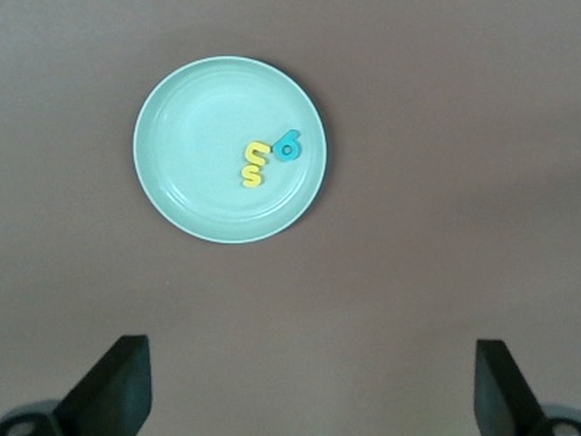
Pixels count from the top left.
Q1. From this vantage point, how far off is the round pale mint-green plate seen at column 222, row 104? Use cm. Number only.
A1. 58.8

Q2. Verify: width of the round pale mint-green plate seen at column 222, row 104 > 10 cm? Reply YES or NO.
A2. YES

